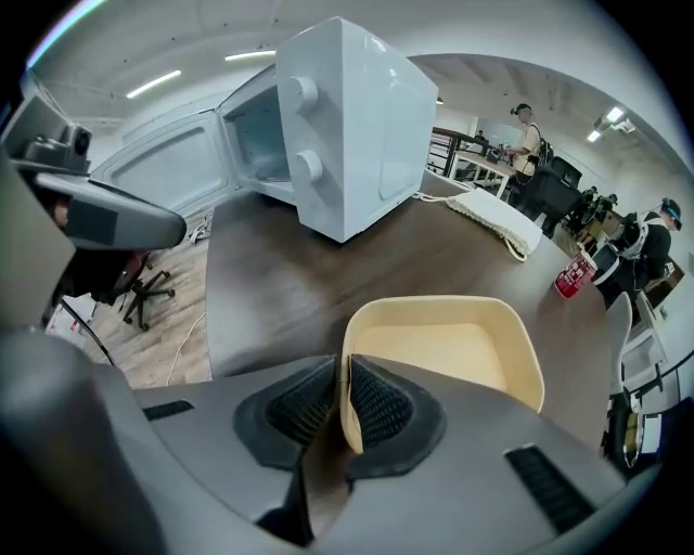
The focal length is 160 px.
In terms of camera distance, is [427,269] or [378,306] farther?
[427,269]

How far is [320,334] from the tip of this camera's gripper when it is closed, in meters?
0.049

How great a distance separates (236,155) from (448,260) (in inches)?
21.70

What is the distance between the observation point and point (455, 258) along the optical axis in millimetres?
220

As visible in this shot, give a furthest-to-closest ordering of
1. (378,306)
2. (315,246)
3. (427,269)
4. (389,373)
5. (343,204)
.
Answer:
(315,246), (427,269), (343,204), (378,306), (389,373)

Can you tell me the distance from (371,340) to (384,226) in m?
0.199

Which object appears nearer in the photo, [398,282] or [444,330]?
[444,330]

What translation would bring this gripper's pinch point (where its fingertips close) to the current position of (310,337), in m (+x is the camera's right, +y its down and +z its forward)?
(-0.026, 0.007, 0.044)

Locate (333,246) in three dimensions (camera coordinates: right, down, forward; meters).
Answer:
(-0.017, -0.042, 0.236)

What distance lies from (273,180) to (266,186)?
29 mm

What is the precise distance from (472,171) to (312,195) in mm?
3969

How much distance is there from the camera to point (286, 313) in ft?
0.549

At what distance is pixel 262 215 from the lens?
309 millimetres

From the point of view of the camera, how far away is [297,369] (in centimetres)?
8.4

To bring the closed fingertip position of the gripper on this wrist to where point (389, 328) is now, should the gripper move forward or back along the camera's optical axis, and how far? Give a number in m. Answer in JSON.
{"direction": "forward", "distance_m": 0.038}

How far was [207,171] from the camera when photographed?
1.025 ft

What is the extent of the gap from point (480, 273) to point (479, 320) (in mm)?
97

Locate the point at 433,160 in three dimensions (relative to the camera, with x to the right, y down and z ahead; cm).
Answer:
(148.0, -192.8, 223.0)

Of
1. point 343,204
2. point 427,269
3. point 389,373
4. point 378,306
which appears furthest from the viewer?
point 427,269

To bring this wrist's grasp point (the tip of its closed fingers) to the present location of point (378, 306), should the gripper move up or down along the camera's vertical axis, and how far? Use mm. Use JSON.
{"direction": "up", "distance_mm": 27}

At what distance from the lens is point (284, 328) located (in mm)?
156

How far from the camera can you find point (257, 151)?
1.256ft

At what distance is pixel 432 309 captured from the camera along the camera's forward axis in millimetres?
136

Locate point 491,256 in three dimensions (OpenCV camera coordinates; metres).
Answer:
(0.250, -0.032, 0.224)

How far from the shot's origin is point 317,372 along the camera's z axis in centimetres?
8.5

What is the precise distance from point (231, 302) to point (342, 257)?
0.153 meters
